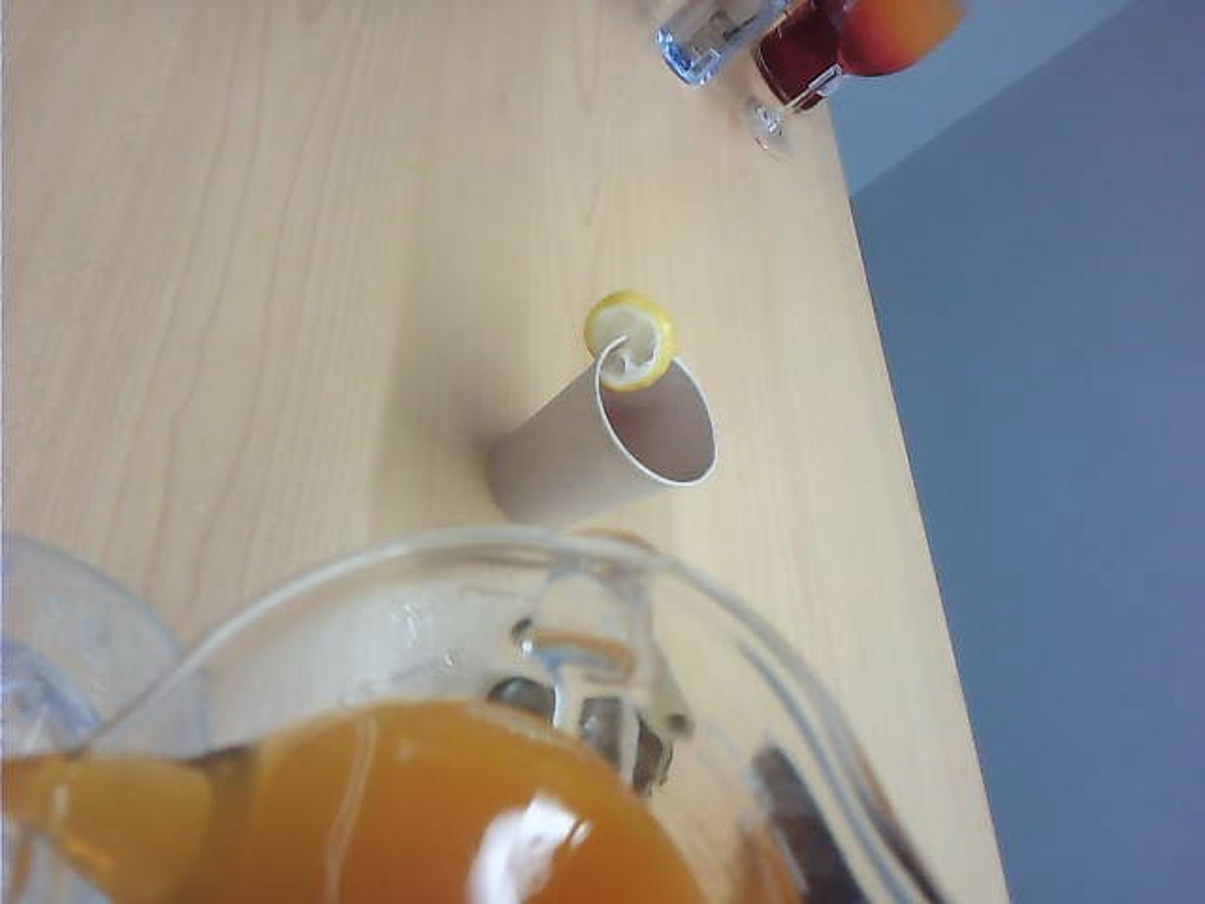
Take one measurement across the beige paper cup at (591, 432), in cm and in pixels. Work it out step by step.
Actual span ≈ 11.0 cm
Opposite edges: (489, 464), (705, 398)
Span in pixels = sqrt((705 - 489)^2 + (464 - 398)^2) = 226 px
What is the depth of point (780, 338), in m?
0.693
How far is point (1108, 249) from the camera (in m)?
1.868
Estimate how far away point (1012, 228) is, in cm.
208.0
